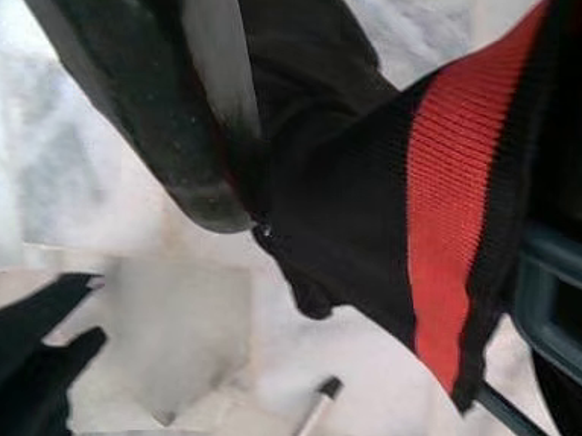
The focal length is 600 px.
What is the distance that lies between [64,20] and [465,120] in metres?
0.057

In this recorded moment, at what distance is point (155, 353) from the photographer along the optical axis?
0.970 m

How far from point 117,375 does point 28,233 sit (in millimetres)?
260

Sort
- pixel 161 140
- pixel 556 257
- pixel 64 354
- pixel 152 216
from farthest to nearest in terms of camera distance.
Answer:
pixel 152 216 > pixel 64 354 > pixel 556 257 > pixel 161 140

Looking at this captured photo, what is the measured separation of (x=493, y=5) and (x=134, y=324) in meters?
0.682

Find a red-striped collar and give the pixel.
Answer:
(465,198)

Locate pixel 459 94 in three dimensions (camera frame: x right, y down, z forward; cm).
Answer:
(2.7, -1.9, 9.5)

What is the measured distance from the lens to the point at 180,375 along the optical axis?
98.1cm

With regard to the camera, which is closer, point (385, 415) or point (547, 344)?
point (547, 344)

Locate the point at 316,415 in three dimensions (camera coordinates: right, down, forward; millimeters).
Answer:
(39, 304, 914)

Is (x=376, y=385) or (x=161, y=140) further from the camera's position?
(x=376, y=385)

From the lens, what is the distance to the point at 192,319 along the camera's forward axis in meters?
0.943

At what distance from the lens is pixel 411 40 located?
2.520 feet

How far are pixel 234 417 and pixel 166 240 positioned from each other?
1.058 feet

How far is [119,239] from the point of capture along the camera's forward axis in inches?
35.90

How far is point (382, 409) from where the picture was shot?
96.7cm

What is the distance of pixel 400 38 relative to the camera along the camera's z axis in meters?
0.769

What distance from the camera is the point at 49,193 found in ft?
2.953
